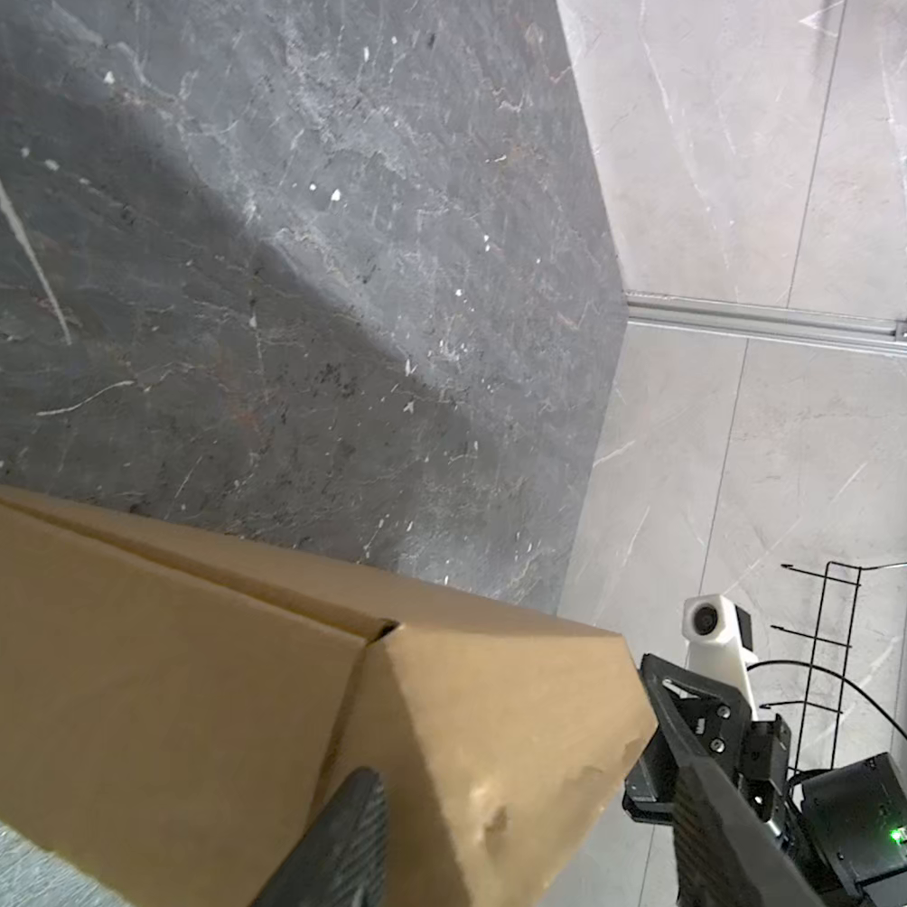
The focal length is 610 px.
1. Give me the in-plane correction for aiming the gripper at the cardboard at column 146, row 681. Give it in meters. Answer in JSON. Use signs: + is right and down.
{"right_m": -0.071, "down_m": -0.002}
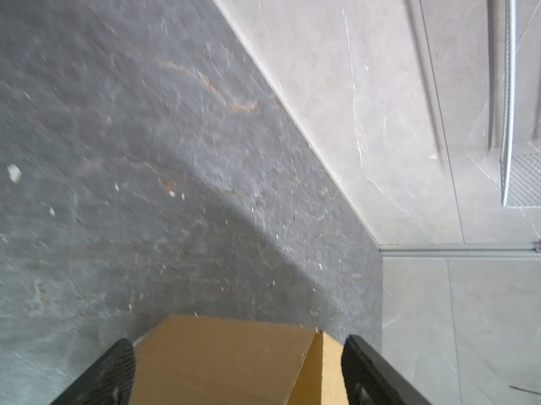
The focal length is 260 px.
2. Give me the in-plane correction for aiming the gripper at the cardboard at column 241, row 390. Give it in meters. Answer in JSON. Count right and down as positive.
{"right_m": 0.002, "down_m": 0.068}
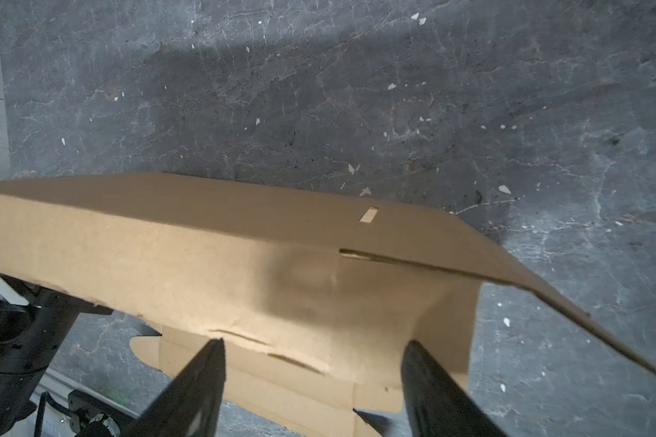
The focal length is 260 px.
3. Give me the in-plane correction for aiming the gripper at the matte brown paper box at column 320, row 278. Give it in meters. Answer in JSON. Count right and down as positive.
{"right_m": 0.004, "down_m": -0.016}
